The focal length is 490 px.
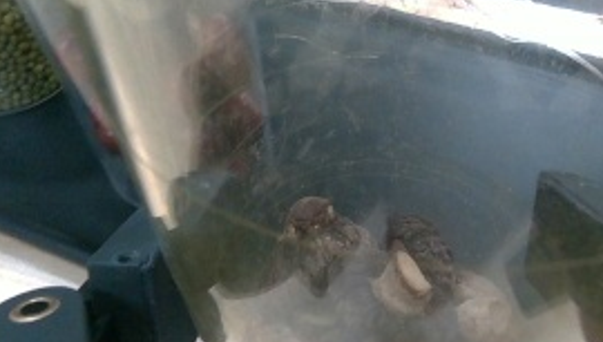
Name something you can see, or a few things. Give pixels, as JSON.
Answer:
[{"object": "clear jar", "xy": [394, 238]}]

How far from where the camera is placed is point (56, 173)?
0.701 feet

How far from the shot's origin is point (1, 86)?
0.226 meters

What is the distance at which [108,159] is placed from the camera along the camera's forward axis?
0.653 feet

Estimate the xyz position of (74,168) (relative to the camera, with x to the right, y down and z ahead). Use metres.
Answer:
(-0.096, -0.001, 0.215)

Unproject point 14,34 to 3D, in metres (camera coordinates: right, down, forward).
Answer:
(-0.122, -0.058, 0.217)

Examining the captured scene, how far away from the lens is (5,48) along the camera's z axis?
0.217 meters

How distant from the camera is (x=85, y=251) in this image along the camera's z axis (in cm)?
18.3

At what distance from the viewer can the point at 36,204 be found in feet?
0.666

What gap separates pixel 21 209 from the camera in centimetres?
20.1

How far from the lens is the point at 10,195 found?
0.206 meters
